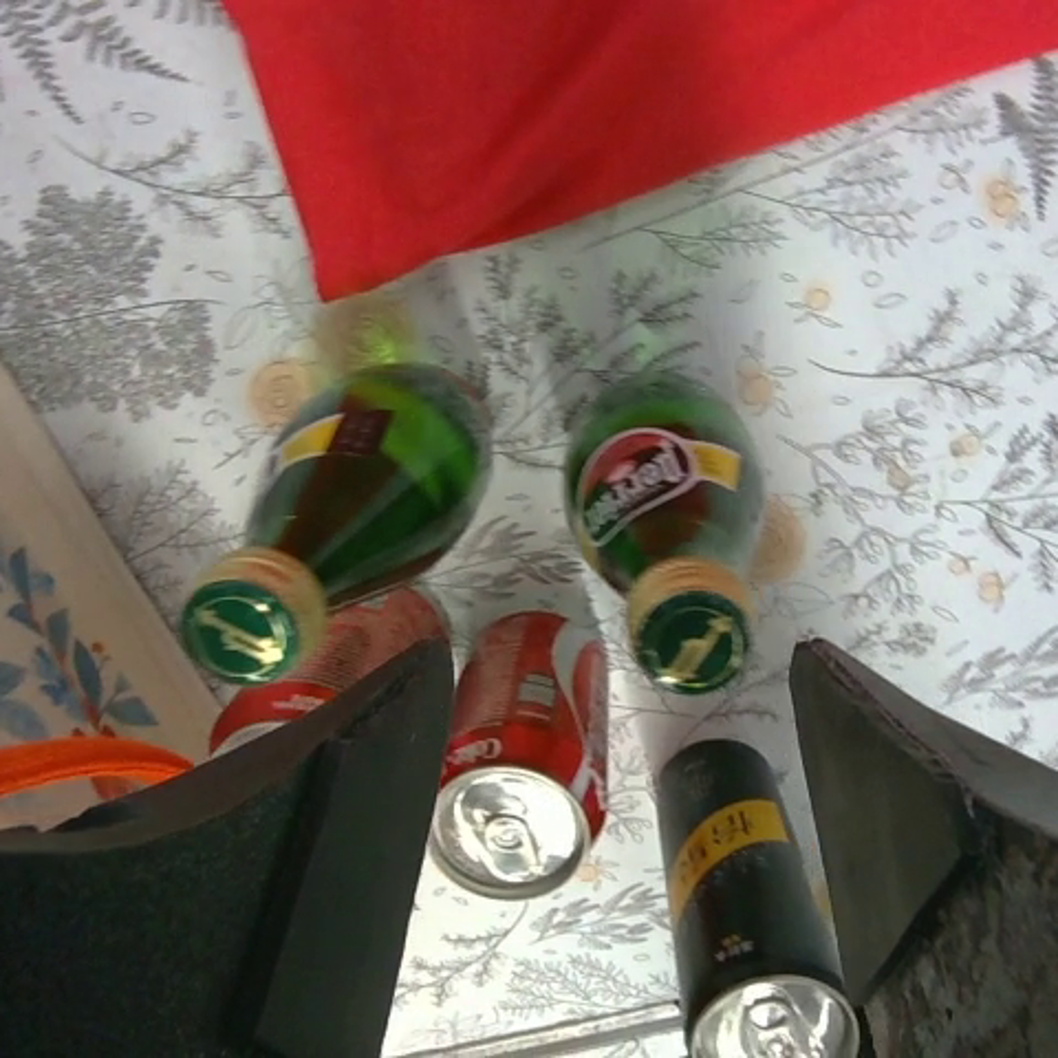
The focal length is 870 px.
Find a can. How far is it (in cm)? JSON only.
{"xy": [757, 953], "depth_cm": 27.8}
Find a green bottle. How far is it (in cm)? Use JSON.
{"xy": [380, 468], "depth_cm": 23.8}
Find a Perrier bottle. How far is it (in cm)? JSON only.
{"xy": [664, 479], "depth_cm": 23.1}
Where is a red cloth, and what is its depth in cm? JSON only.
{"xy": [444, 126], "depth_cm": 30.6}
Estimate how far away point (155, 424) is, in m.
0.354
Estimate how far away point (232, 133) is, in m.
0.318
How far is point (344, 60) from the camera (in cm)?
29.6
